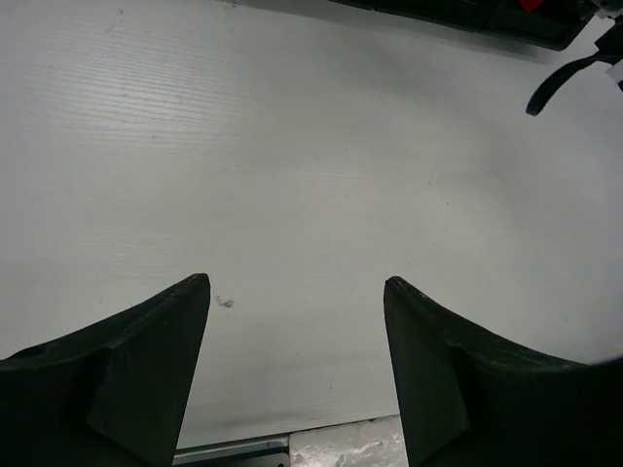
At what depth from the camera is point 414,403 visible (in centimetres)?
10.5

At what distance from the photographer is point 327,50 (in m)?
0.373

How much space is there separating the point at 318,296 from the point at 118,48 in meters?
0.287

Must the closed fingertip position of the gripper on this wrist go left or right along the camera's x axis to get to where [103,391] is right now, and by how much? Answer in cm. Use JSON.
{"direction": "left", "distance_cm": 3.5}

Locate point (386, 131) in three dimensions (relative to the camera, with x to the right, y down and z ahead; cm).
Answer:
(8.3, -11.3, 39.8)

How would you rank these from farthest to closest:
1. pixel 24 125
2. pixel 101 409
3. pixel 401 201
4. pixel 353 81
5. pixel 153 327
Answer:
pixel 401 201 > pixel 353 81 > pixel 24 125 > pixel 153 327 > pixel 101 409

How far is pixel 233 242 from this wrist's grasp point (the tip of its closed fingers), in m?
0.219

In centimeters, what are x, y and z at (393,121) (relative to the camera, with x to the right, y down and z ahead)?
(9.0, -12.4, 40.0)

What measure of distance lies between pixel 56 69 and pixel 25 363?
0.329m

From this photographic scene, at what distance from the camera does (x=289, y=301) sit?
379mm

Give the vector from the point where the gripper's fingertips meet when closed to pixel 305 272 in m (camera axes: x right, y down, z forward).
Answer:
(0.003, 0.017, 0.232)

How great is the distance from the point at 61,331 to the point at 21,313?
33mm

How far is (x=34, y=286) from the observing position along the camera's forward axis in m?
0.311

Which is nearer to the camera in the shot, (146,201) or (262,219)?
(146,201)

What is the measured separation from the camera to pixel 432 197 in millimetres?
420

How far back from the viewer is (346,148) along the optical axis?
386 mm

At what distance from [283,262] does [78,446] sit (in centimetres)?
30.5

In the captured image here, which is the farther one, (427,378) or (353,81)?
(353,81)

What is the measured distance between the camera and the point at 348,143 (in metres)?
0.386

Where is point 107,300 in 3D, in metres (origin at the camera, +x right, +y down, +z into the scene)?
(-0.174, 0.053, 0.329)

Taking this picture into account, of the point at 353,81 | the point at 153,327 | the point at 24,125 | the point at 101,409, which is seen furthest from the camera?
the point at 353,81

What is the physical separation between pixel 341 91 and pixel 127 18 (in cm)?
20.0

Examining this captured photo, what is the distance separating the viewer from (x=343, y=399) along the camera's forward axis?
1.330 ft

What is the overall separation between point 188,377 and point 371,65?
360mm

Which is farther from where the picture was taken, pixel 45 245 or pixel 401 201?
pixel 401 201

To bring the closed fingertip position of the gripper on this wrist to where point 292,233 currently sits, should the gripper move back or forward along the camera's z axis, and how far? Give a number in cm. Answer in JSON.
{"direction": "forward", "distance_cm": 22.6}

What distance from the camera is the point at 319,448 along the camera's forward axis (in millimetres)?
400
